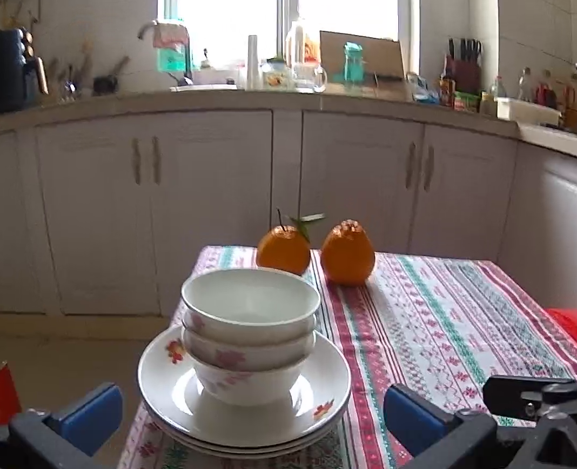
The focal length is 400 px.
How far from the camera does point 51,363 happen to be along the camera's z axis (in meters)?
1.164

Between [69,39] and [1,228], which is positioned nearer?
[1,228]

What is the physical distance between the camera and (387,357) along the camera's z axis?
16.72 inches

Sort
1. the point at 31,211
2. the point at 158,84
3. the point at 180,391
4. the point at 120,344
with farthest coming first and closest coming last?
1. the point at 158,84
2. the point at 120,344
3. the point at 31,211
4. the point at 180,391

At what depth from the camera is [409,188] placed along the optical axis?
1.250 m

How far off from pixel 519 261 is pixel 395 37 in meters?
1.096

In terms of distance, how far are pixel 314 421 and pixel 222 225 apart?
989 mm

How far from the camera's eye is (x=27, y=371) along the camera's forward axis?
1104 millimetres

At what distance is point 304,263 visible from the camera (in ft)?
1.903

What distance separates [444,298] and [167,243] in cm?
91.0

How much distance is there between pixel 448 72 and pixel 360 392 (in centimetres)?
155.7

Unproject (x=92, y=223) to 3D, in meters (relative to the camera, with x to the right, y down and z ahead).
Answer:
(-0.623, -0.048, 1.187)

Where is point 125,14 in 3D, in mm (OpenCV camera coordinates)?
(-641, -942, 1401)

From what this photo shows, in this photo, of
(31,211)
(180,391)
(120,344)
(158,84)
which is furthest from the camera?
(158,84)

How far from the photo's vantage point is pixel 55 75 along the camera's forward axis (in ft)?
4.566

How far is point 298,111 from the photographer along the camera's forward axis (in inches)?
44.98

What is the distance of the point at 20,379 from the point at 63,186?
66.2cm

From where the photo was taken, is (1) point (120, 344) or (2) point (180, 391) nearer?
(2) point (180, 391)

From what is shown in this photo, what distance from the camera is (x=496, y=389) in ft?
0.510

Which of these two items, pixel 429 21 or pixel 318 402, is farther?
pixel 429 21

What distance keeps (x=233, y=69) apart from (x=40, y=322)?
1241mm

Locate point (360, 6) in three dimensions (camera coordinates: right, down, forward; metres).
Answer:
(0.339, -1.035, 1.592)

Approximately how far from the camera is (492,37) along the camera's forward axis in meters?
1.366
